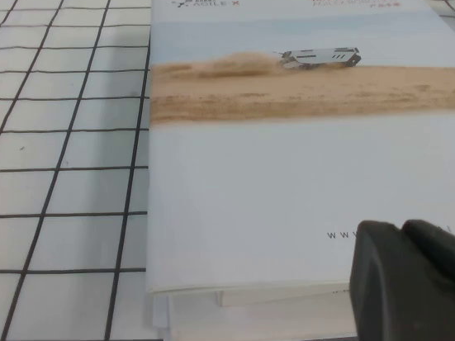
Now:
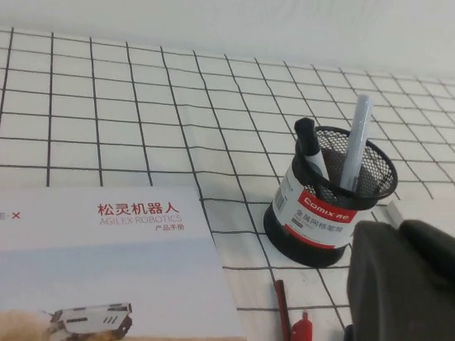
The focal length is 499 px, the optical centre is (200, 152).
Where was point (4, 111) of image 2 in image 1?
out of view
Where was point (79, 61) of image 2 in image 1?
out of view
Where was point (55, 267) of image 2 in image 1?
[278, 29]
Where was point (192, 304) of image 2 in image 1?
[422, 47]
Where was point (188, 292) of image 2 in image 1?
[416, 41]
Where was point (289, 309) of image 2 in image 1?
out of view
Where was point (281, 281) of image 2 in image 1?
out of view
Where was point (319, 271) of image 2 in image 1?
out of view
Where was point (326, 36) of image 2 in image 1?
out of view
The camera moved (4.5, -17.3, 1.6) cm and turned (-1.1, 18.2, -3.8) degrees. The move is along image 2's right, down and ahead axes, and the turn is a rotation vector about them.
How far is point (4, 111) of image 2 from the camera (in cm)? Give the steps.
Same point in image 1: out of view, so can't triangulate
Estimated depth ~ 52.2 cm
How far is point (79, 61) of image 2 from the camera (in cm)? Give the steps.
Same point in image 1: out of view, so can't triangulate
Estimated depth ~ 62.4 cm
